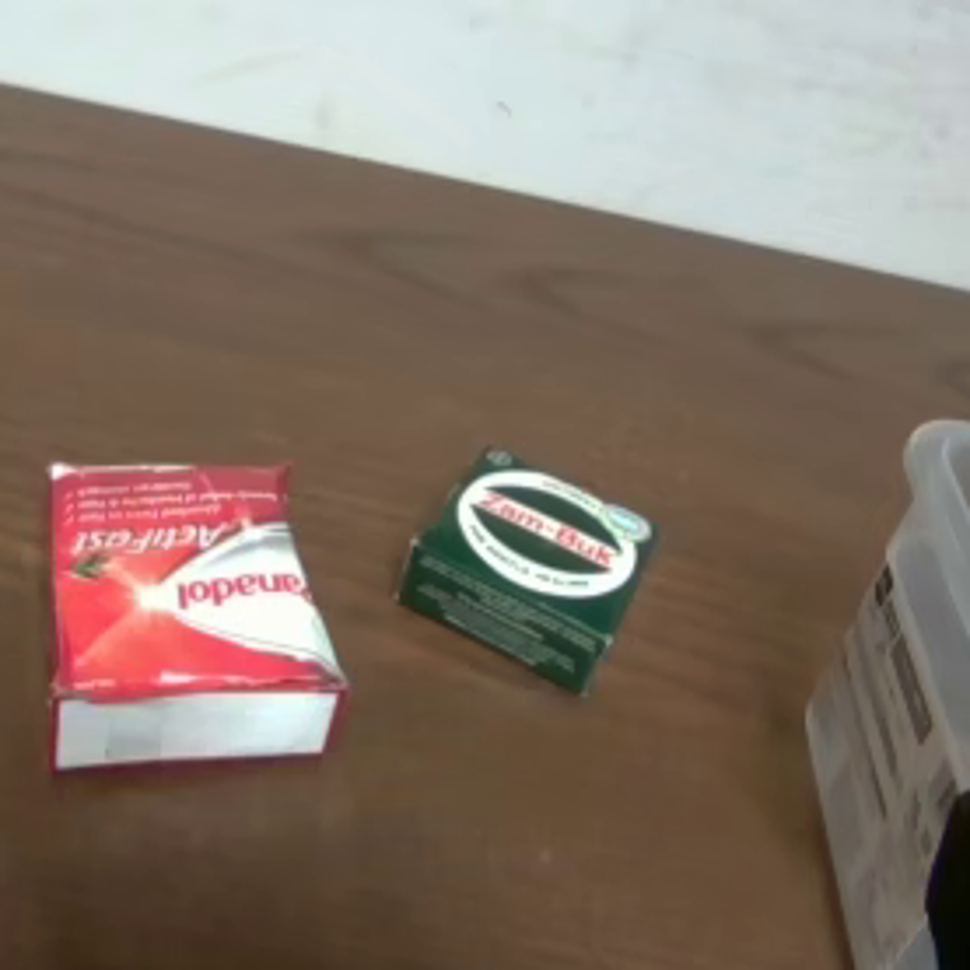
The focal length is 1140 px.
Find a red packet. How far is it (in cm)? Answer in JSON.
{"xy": [197, 674], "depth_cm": 26.7}
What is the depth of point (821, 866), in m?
0.296
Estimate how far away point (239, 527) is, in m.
0.304
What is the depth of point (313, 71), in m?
0.575
